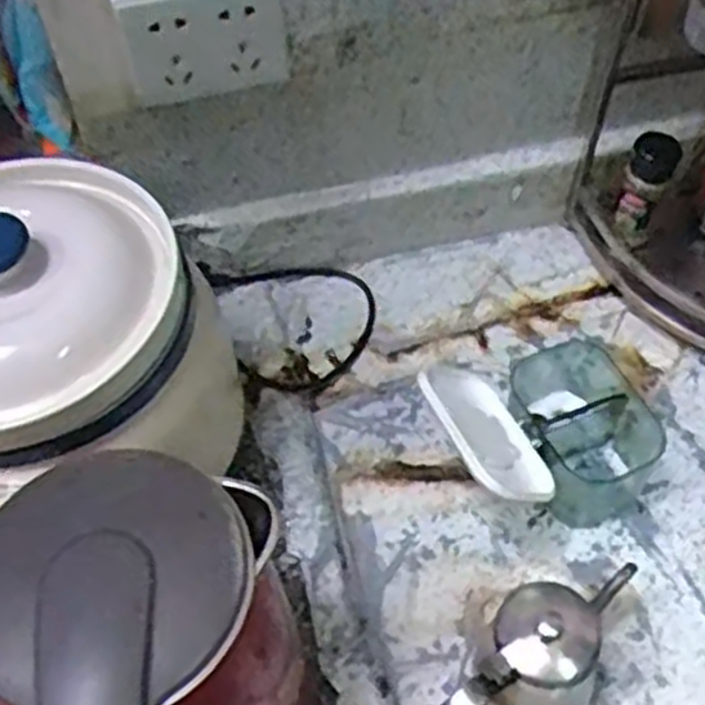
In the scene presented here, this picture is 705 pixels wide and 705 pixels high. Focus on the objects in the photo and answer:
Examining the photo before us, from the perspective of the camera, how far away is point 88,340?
53.7cm

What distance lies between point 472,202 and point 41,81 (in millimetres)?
362

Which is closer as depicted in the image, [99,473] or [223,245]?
[99,473]

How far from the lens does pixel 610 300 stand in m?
0.81

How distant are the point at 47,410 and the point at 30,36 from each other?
0.28 metres

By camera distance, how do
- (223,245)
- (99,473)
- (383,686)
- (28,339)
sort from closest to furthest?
(99,473)
(28,339)
(383,686)
(223,245)

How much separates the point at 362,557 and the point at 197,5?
0.39 metres

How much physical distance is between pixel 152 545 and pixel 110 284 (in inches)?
6.91

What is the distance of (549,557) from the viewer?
681 millimetres

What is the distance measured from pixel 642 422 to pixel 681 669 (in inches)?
6.86

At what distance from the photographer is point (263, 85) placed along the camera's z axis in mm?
660

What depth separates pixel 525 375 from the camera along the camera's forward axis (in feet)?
2.39

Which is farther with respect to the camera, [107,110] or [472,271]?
[472,271]

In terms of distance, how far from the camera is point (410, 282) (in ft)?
2.70

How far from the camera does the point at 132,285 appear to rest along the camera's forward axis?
545 millimetres

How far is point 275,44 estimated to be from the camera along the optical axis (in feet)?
2.10

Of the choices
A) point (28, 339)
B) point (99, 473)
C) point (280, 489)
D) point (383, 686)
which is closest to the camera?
point (99, 473)

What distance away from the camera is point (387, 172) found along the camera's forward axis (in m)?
0.79

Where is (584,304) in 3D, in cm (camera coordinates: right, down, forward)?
(20.3, -4.2, 80.8)

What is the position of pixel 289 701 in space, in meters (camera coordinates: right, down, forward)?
(-0.038, 0.213, 0.572)

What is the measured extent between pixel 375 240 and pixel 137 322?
0.33 meters

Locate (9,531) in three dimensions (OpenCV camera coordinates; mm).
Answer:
(-161, 84, 444)

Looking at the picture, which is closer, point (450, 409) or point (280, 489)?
point (450, 409)
